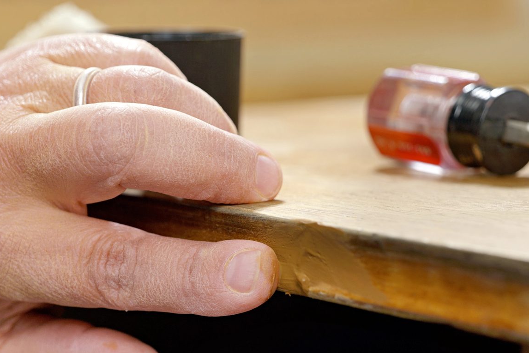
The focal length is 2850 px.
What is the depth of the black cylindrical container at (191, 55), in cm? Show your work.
Edges: (113, 31), (238, 125)
Real size ≈ 4.6 cm
Size in pixels = √((238 − 113)² + (125 − 31)²) = 156 px
Distance from the camera = focal length × real size / size in pixels = 2850 × 4.6 / 156 = 84.0 cm
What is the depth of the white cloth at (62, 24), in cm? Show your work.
Edges: (6, 45), (106, 27)
Real size ≈ 3.3 cm
Size in pixels = √((106 − 6)² + (45 − 27)²) = 102 px
Distance from the camera = focal length × real size / size in pixels = 2850 × 3.3 / 102 = 92.2 cm
